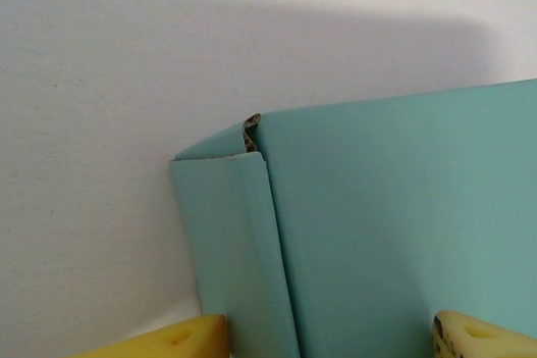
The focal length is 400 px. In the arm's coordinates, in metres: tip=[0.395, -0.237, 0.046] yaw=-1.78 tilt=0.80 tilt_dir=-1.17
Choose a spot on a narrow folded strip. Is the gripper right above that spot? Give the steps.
Narrow folded strip: at (239, 267)
Where the gripper would land: (330, 334)
Error right in the picture ≈ -0.022 m
Error up in the picture ≈ 0.018 m
Picture right, in the arm's axes = (cos(yaw), sin(yaw)) = (cos(-1.78), sin(-1.78)) = (-0.208, -0.978)
Picture up, in the arm's axes = (-sin(yaw), cos(yaw)) = (0.978, -0.208)
Move = error right × picture right + error up × picture up = -0.022 × (-0.208, -0.978) + 0.018 × (0.978, -0.208) = (0.022, 0.018) m
Goal = tip + move = (0.395, -0.237) + (0.022, 0.018) = (0.417, -0.219) m
Length of the move = √(0.022² + 0.018²) = 0.028 m
Lined up (within 0.02 m)? 0.028 ≥ 0.02, so no
